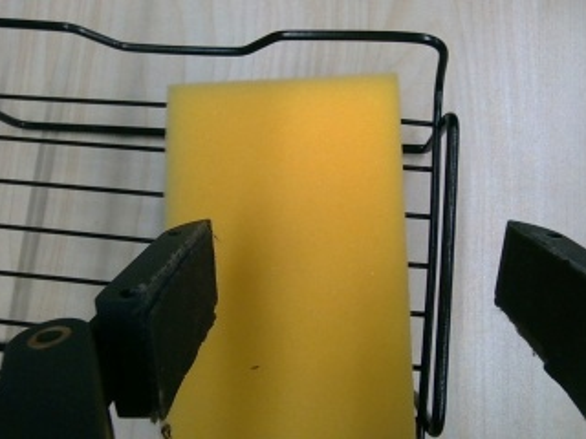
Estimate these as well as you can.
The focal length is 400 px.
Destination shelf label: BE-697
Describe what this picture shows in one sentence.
A yellow sponge lies on a black wire rack on a light wood-grain surface, with a dark gripper jaw on either side of the view.
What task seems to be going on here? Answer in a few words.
Picking up or placing a sponge
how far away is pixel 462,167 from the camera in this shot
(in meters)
Around 0.172 meters.
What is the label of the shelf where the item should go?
BE-697
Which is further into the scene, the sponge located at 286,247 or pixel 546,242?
The sponge located at 286,247.
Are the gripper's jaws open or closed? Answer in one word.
Open
